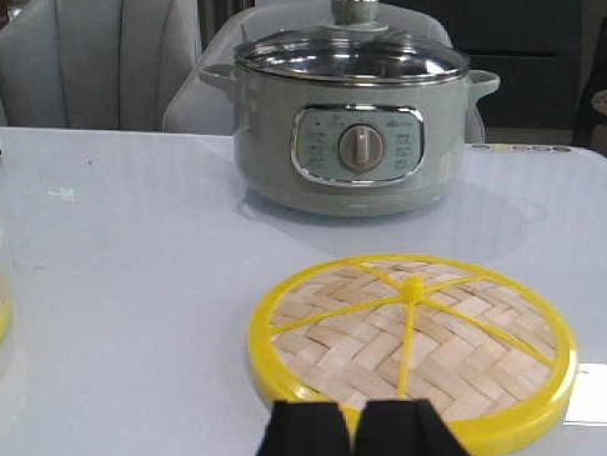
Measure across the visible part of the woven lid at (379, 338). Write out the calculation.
Real size ~ 21.2 cm
Endpoints: (257, 308), (571, 385)
Size in the image = sqrt((571 - 257)**2 + (385 - 308)**2) = 323 px
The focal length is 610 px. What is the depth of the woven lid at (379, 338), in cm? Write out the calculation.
Depth = focal length * real size / size in the image = 610 * 21.2 / 323 = 40.0 cm
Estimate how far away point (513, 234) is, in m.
0.61
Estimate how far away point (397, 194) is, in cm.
58.5
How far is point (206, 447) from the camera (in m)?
0.34
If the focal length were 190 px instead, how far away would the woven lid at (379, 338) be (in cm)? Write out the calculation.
Depth = focal length * real size / size in the image = 190 * 21.2 / 323 = 12.5 cm
